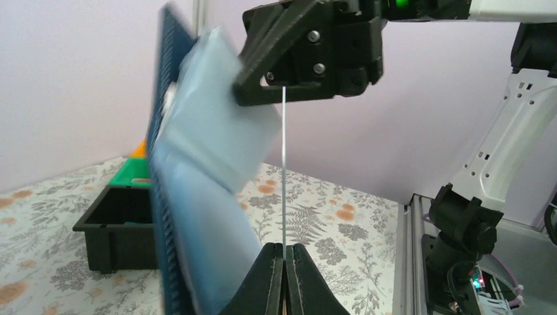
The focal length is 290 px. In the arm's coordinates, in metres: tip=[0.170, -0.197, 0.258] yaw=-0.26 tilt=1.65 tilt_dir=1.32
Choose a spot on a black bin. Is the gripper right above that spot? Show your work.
Black bin: at (106, 227)
Going straight down, the gripper lands: below the picture
Error right in the picture ≈ -0.212 m
Error up in the picture ≈ 0.227 m
Picture right, in the arm's axes = (cos(yaw), sin(yaw)) = (cos(-0.26), sin(-0.26)) = (0.966, -0.257)
Picture up, in the arm's axes = (-sin(yaw), cos(yaw)) = (0.257, 0.966)
Move = error right × picture right + error up × picture up = -0.212 × (0.966, -0.257) + 0.227 × (0.257, 0.966) = (-0.146, 0.274) m
Goal = tip + move = (0.170, -0.197) + (-0.146, 0.274) = (0.024, 0.077) m
Distance to move = √((-0.146)² + 0.274²) = 0.310 m
Lined up (within 0.02 m)? 0.310 ≥ 0.02, so no
